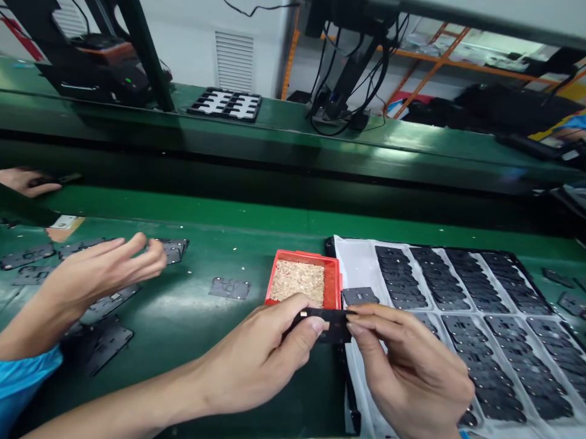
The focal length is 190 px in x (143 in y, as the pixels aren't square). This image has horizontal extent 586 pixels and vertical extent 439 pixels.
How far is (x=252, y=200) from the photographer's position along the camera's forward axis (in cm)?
71.2

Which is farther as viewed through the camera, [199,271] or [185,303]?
[199,271]

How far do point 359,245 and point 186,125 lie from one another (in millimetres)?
935

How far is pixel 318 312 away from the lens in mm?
188

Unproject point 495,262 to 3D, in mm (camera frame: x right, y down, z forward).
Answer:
(514, 145, 530)

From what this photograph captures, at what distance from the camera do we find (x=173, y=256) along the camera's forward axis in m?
0.356

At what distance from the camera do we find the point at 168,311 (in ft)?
0.975

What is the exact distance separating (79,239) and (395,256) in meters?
0.684

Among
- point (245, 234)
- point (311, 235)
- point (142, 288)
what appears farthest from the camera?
point (311, 235)

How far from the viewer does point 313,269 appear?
40.4 cm

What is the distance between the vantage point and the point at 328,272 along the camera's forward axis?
39.8 centimetres

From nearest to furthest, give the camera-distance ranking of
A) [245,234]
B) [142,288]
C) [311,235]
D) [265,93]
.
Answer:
[142,288] < [245,234] < [311,235] < [265,93]

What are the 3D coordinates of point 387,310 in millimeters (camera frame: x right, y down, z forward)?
(92, 117, 193)

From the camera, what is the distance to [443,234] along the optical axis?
589 millimetres

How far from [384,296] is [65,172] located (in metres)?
0.860

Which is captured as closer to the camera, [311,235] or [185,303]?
[185,303]

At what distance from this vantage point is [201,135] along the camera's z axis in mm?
1014

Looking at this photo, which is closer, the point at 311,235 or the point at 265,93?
the point at 311,235

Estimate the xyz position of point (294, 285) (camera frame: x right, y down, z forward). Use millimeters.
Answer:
(1, 171, 370)

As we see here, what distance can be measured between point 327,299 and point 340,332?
18.0cm

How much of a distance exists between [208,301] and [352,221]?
16.97 inches

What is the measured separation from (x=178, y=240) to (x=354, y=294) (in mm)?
388

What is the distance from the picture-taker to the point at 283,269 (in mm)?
390
